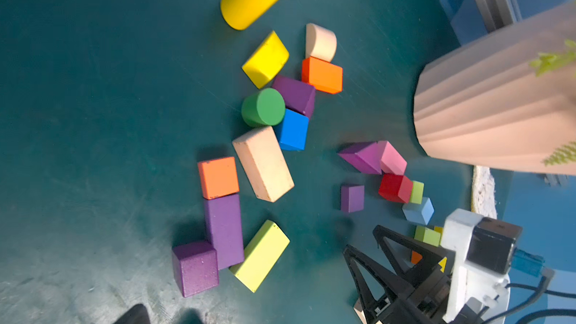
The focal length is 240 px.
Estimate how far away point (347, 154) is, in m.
0.292
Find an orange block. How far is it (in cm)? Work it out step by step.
Position in the image: (322, 74)
Edges: (317, 89), (327, 62)
Size in the image = √((327 − 317)² + (89 − 62)²) = 29 px
True size ≈ 3.0 cm
Distance = focal length × true size / size in the image = 240 × 3.0 / 29 = 24.8 cm
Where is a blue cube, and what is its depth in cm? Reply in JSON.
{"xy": [291, 130], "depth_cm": 22.7}
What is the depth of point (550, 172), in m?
0.293
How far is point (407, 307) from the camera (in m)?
0.084
